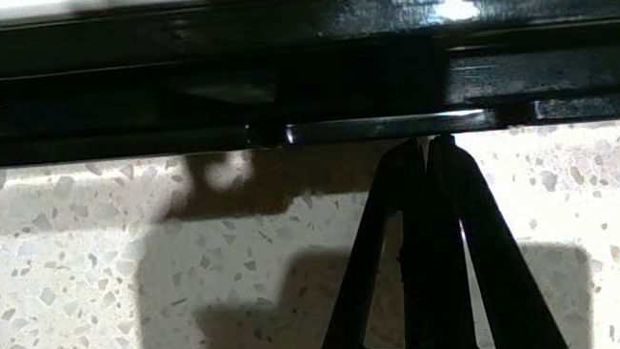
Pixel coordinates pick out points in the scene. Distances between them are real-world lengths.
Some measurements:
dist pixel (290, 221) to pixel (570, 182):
7.3 centimetres.
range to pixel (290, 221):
16.0 centimetres.
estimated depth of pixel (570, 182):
15.1 centimetres.
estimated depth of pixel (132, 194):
16.6 centimetres.
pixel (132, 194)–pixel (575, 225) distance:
11.5 centimetres.
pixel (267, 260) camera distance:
16.1 centimetres.
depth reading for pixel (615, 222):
15.0 centimetres.
